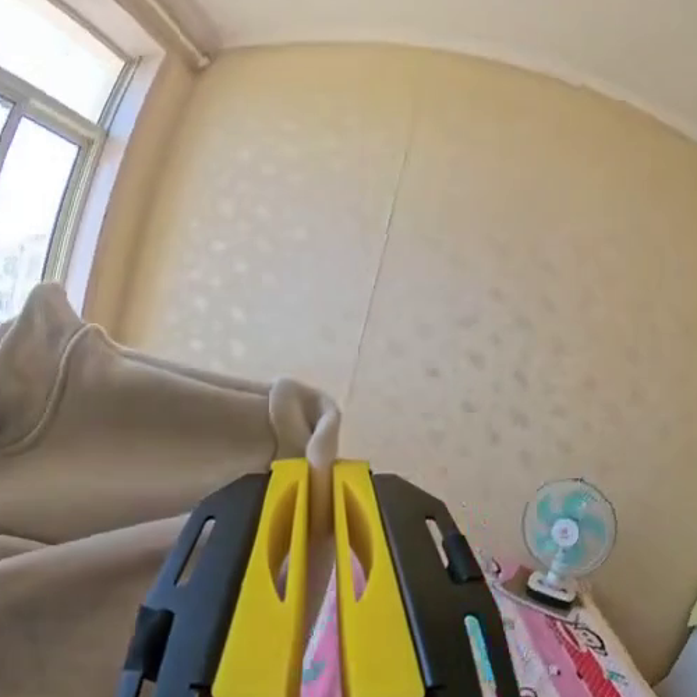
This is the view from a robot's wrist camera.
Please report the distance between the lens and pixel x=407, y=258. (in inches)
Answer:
About 103.3 inches from the camera.
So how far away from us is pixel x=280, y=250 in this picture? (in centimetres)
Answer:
Around 281.3 centimetres.
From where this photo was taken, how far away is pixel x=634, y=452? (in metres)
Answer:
The camera is 2.168 metres from pixel x=634, y=452.
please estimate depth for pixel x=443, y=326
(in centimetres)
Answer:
It's 252.4 centimetres away.
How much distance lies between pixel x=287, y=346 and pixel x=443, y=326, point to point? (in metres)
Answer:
approx 1.055 metres
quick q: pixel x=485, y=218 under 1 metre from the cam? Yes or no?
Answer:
No
